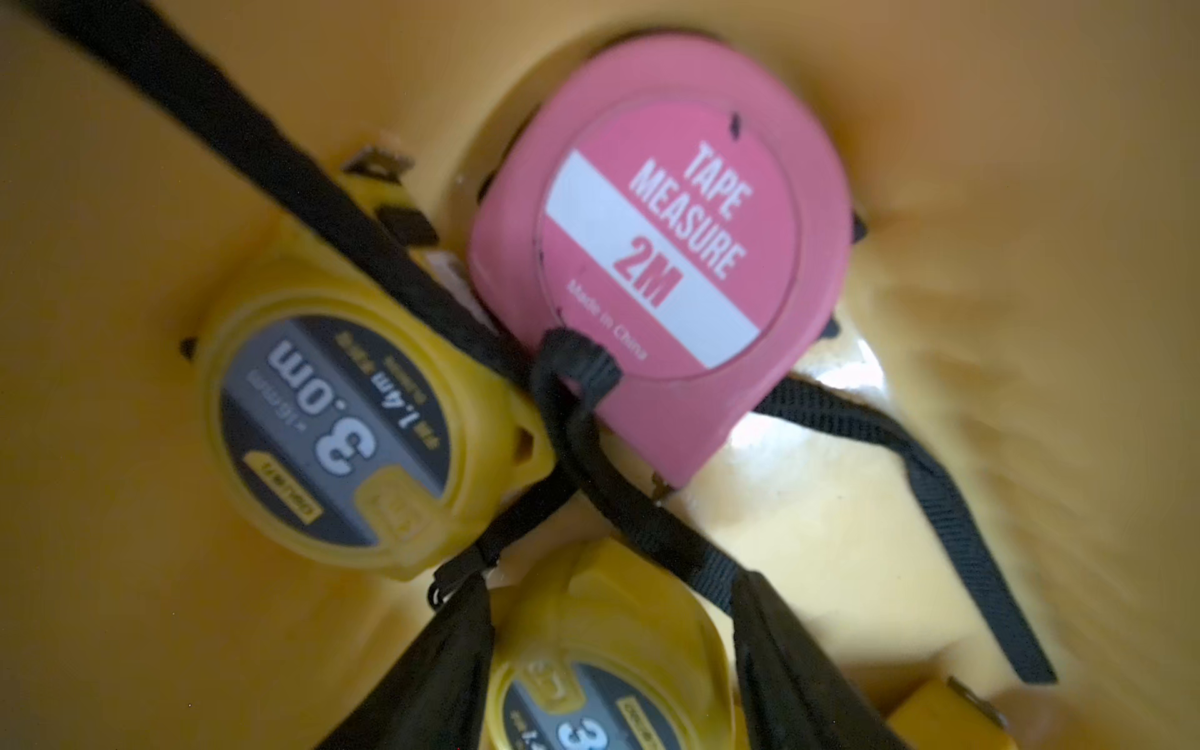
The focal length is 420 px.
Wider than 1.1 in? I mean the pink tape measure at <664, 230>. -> yes
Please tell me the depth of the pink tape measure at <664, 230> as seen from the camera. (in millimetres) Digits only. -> 66
